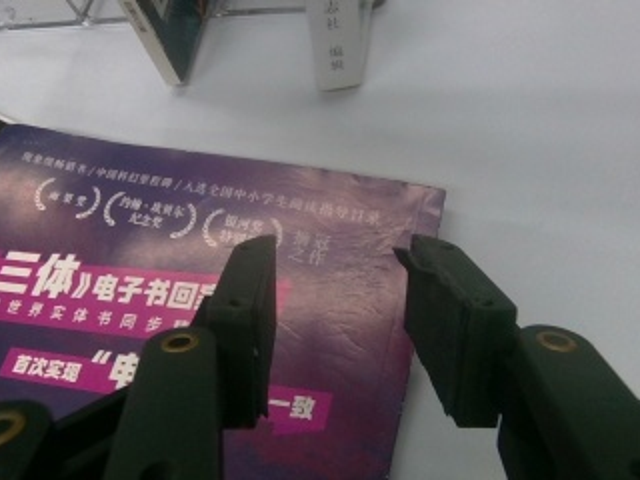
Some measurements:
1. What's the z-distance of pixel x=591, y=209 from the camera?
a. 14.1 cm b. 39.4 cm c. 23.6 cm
a.
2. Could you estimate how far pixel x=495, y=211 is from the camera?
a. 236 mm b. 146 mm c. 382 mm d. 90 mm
b.
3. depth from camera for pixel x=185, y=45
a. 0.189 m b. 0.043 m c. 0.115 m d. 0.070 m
a.
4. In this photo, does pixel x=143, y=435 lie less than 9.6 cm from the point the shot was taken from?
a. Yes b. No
a.
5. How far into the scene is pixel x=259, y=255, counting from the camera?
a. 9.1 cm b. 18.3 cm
a.
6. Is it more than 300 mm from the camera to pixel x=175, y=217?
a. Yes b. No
b.
